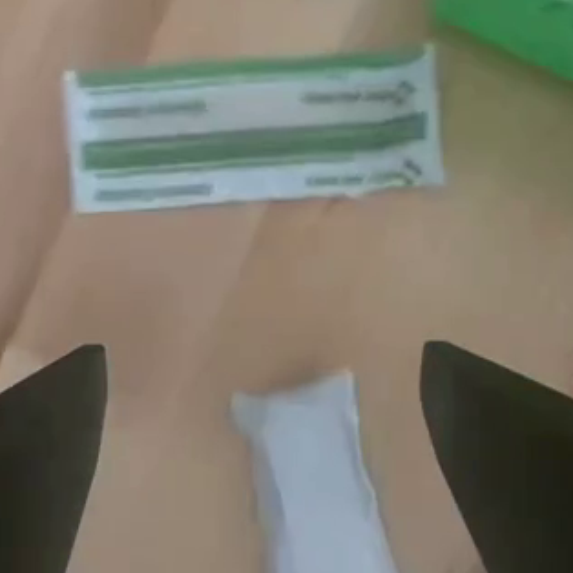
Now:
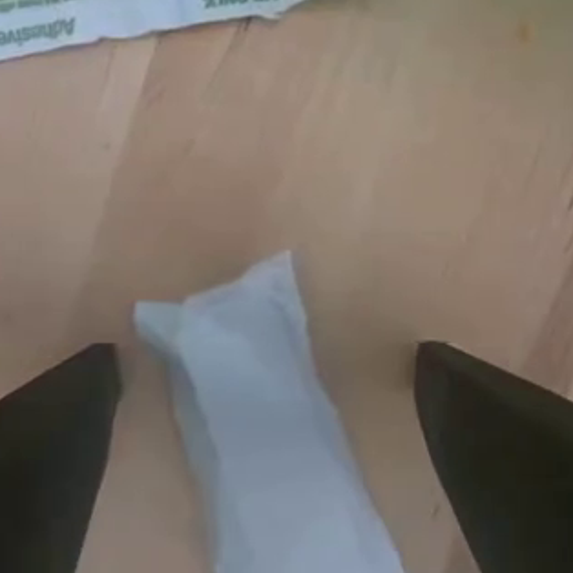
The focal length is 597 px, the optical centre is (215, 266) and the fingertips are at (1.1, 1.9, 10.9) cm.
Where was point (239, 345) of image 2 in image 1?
[308, 439]
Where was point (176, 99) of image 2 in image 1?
[277, 247]
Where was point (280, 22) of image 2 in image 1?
[360, 201]
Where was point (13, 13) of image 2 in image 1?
[170, 176]
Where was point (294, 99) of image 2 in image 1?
[365, 255]
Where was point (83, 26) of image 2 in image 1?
[217, 190]
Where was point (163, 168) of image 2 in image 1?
[263, 293]
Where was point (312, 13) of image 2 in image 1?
[385, 197]
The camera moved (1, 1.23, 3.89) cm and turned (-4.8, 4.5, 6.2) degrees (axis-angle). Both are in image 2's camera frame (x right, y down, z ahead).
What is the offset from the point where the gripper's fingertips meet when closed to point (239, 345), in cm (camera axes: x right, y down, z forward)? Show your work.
Match in image 1: (308, 439)
Lens distortion: small
Corrected for the turn = (308, 439) rotated by (4.8, -4.5, -6.2) degrees = (274, 376)
Parallax in x = 274 - 239 = 35 px
Pixels from centre = 274 - 215 = 59 px
Depth = (focal length * move right - pixels from centre * move ahead) / parallax = (597 * 1 - 59 * 3.89) / 35 = (597 - 229.51) / 35 = 367.49 / 35 = 10.5 cm
Right of the camera = (x - centre x) * depth / focal length = (239 - 215) * 10.5 / 597 = 0.4 cm
Down from the camera = (y - centre y) * depth / focal length = (345 - 266) * 10.5 / 597 = 1.4 cm
From the fingertips = (right, down, depth) - fingertips = (0.4, 1.4, 10.5) - (1.1, 1.9, 10.9) = (-0.7, -0.5, -0.4) cm
Would the fingertips close on that exact spot? yes
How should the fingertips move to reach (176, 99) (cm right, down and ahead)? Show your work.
Match in image 1: (277, 247)
Lens distortion: small
Corrected for the turn = (277, 247) rotated by (4.8, -4.5, -6.2) degrees = (225, 193)
Parallax in y = 193 - 99 = 94 px
Pixels from centre = 193 - 266 = -73 px
Depth = (focal length * move down - pixels from centre * move ahead) / parallax = (597 * 1.23 - (-73) * 3.89) / 94 = (734.31 - (-283.97)) / 94 = 1018.28 / 94 = 10.8 cm
Right of the camera = (x - centre x) * depth / focal length = (176 - 215) * 10.8 / 597 = -0.7 cm
Down from the camera = (y - centre y) * depth / focal length = (99 - 266) * 10.8 / 597 = -3.0 cm
From the fingertips = (right, down, depth) - fingertips = (-0.7, -3.0, 10.8) - (1.1, 1.9, 10.9) = (-1.8, -4.9, -0.1) cm
Would the fingertips close on that exact spot? no
